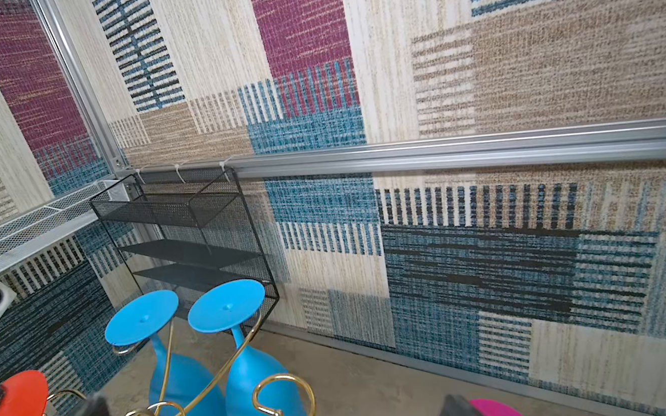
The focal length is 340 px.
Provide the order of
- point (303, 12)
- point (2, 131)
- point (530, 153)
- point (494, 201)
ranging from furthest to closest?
point (2, 131) → point (494, 201) → point (303, 12) → point (530, 153)

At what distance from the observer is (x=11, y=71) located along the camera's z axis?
599 mm

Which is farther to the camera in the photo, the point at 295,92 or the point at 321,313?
the point at 321,313

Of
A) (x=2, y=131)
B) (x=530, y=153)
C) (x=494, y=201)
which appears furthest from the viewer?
(x=2, y=131)

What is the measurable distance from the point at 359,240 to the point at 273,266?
22.2 cm

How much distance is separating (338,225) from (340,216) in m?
0.019

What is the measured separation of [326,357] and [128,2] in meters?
0.727

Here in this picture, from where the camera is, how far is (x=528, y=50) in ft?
1.373

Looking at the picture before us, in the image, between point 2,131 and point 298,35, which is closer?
point 298,35

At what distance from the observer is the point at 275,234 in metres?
0.696

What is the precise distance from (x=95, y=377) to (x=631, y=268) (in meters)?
1.032

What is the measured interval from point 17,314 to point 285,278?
1.865 ft

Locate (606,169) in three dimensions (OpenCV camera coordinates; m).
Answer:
(0.302, -0.038, 0.448)

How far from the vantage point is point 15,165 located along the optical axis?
1.973 feet

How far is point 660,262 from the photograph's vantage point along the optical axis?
47.1 cm

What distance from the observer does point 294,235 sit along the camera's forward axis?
67.8 centimetres

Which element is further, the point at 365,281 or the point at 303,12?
the point at 365,281

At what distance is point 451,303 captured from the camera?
0.604 m

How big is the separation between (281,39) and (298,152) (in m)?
0.156

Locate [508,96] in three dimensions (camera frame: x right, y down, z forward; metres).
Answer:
(0.197, -0.120, 0.446)

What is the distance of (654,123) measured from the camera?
37.4 cm

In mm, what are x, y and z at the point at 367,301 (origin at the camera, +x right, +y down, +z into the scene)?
(61, 170, 672)

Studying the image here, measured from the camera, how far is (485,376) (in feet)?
2.043
